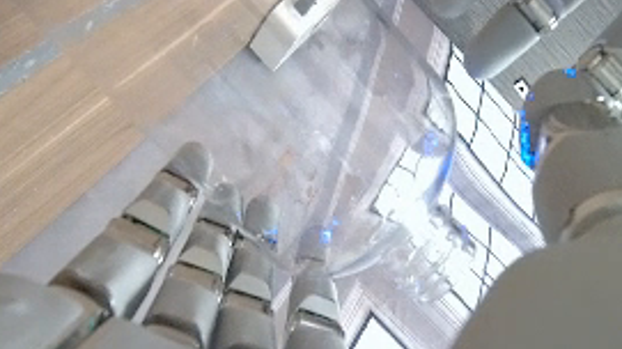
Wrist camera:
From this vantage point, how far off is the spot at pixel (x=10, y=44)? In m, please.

About 0.21 metres.

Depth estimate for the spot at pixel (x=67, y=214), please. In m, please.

About 0.46 metres.

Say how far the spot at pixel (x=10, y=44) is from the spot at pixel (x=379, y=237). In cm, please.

About 17 centimetres.

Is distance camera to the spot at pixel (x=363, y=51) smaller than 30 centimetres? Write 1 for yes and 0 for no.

1

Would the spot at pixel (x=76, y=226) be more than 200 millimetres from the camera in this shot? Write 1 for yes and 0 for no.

1

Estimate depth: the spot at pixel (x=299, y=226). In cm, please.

About 13 centimetres.

